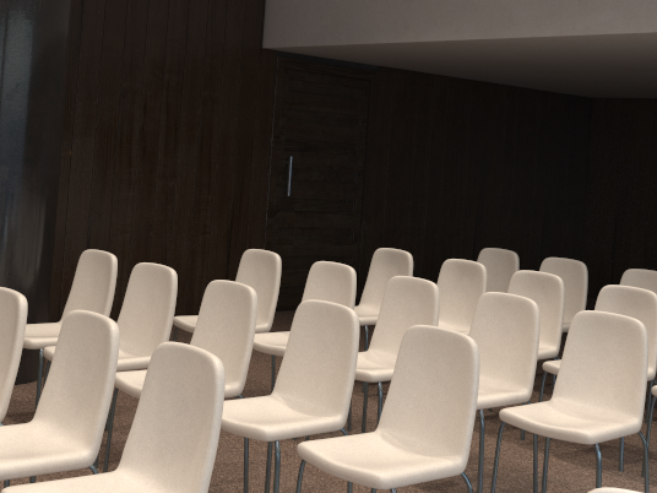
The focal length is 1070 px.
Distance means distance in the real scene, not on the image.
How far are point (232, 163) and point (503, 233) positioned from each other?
4129 mm

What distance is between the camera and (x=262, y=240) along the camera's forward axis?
10.1m

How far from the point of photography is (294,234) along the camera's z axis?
1042 cm

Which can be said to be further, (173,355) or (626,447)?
(626,447)

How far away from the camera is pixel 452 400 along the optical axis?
162 inches

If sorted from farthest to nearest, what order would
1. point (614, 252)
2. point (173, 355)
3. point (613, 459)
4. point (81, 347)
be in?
point (614, 252), point (613, 459), point (81, 347), point (173, 355)

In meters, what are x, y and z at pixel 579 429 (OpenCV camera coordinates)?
(1.01, 0.73, 4.63)

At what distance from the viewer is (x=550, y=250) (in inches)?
525

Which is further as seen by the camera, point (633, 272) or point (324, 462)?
point (633, 272)

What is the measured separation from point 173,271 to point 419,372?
1630mm

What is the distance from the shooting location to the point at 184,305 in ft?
31.3

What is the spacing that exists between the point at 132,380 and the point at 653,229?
9.57 m

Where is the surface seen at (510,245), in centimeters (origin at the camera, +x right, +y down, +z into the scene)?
(209, -3, 1276)

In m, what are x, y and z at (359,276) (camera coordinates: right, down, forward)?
(0.30, 0.29, 11.04)

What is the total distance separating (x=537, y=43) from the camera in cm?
810

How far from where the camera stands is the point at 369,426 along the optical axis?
20.7 feet

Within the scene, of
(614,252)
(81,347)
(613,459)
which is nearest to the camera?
(81,347)

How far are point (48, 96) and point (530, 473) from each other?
3454 millimetres

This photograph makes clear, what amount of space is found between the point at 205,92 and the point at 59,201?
1.72m

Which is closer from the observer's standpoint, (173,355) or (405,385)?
(173,355)

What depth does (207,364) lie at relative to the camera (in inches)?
129

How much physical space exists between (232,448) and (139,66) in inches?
168

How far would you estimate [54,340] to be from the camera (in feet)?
18.1
